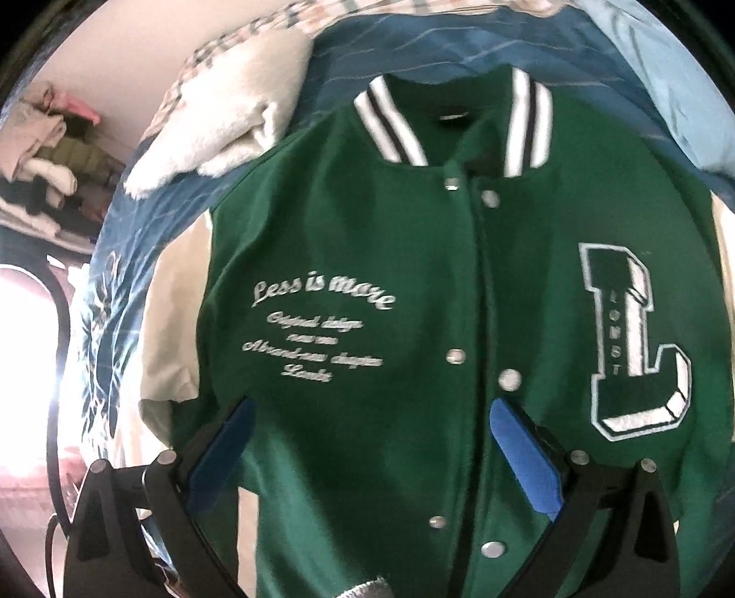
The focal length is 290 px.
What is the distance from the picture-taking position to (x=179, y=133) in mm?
316

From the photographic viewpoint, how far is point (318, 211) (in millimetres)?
239

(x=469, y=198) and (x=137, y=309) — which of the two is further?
(x=137, y=309)

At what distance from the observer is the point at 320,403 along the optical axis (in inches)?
8.01

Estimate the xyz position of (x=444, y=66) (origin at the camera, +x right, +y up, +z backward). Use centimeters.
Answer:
(9.3, 29.0, -26.0)

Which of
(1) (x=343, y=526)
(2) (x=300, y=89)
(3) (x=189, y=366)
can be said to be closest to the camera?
(1) (x=343, y=526)

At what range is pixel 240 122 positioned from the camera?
0.299 metres

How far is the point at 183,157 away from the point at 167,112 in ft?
1.165

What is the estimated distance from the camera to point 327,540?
0.166m

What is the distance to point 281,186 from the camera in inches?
9.80

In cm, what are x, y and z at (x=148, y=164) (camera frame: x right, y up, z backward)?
(-37.9, 23.6, -34.8)

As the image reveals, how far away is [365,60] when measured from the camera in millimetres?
298

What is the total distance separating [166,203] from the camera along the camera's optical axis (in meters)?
0.416

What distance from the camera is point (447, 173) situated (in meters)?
0.219

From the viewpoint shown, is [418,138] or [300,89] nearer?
[418,138]

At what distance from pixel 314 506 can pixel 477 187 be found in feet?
0.933

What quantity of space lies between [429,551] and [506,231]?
0.841 ft

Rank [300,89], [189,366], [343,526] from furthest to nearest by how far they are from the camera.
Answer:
[300,89] → [189,366] → [343,526]

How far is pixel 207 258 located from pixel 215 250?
0.017 metres

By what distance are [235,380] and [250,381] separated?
0.65 inches

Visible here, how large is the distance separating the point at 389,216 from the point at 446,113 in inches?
5.55

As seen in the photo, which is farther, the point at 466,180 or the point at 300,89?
the point at 300,89

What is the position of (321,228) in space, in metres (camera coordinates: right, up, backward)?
(-0.039, 0.060, -0.237)
